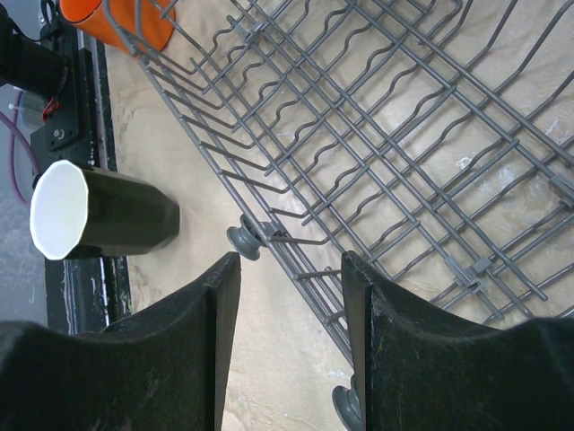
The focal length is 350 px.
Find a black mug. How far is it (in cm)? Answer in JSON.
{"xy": [91, 211], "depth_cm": 27.7}
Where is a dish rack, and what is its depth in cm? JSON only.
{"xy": [397, 132], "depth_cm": 28.0}
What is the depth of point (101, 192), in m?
0.29
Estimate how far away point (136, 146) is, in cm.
42.2
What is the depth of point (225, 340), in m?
0.11
